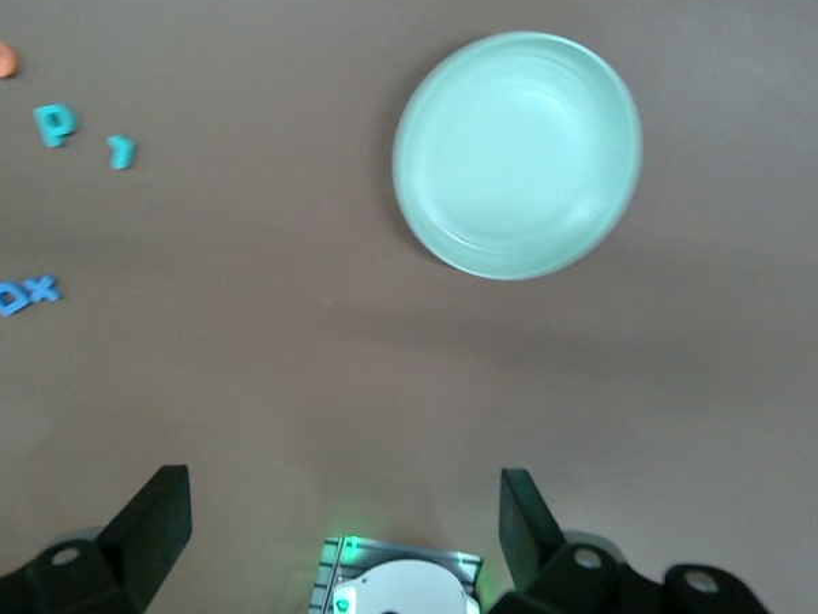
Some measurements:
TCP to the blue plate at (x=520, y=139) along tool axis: 11.6 inches
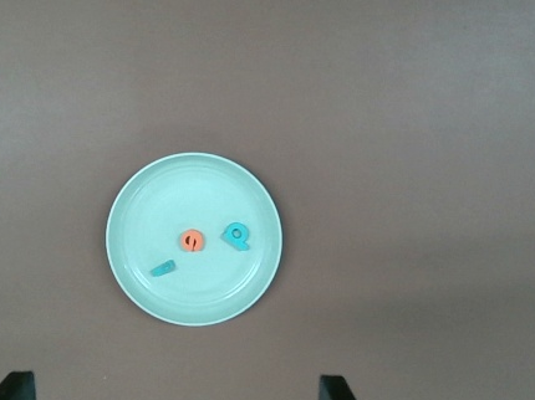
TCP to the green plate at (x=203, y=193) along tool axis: 15.7 inches
